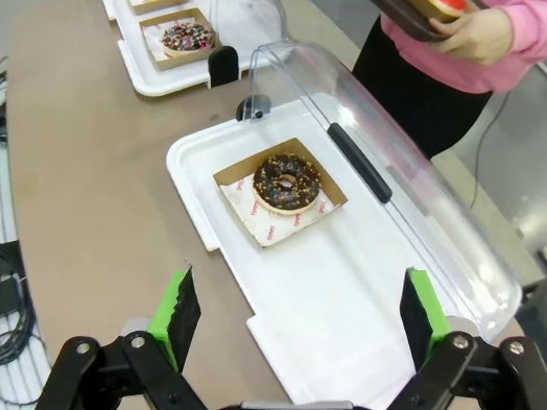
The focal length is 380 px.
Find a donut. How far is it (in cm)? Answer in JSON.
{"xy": [287, 184], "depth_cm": 52.2}
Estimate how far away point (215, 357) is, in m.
0.407
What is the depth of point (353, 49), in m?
2.252
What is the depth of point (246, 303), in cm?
45.1
